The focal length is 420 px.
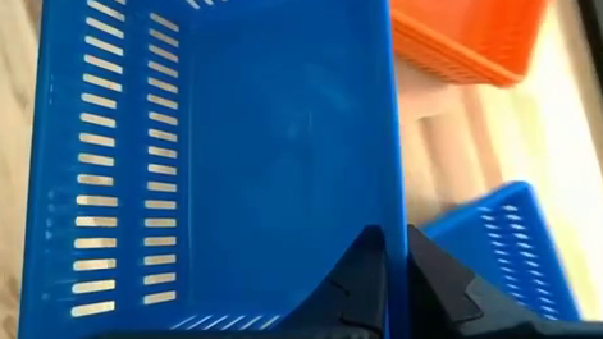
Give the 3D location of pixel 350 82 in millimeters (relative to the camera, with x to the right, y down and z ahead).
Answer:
(20, -36, 169)

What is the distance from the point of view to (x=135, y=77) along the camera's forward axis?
0.171m

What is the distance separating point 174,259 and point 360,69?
0.108 meters

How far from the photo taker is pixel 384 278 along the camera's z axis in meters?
0.075

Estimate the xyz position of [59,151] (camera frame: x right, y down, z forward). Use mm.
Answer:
(-75, -6, 138)

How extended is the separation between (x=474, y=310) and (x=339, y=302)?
0.021 meters

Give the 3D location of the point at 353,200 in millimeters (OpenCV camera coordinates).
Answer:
(21, 12, 160)

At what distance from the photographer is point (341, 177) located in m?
0.164

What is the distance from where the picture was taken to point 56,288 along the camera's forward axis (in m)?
0.131

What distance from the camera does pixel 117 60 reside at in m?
0.164

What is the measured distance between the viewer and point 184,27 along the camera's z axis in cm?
19.9

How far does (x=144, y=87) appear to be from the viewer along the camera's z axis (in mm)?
174

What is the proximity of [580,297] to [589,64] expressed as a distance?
7.98 inches

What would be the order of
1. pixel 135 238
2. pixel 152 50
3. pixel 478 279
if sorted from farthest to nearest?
pixel 152 50 > pixel 135 238 > pixel 478 279

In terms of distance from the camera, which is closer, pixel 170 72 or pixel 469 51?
pixel 170 72

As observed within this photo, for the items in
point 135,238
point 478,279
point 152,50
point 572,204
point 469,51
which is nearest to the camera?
point 478,279

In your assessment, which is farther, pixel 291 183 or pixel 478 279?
pixel 291 183

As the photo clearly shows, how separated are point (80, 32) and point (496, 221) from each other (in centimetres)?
26.5

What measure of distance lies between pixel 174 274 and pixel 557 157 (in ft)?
1.016

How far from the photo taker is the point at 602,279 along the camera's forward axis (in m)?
0.328

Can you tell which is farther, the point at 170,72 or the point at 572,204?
the point at 572,204

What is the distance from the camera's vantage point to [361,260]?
8.1cm

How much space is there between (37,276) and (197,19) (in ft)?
0.414
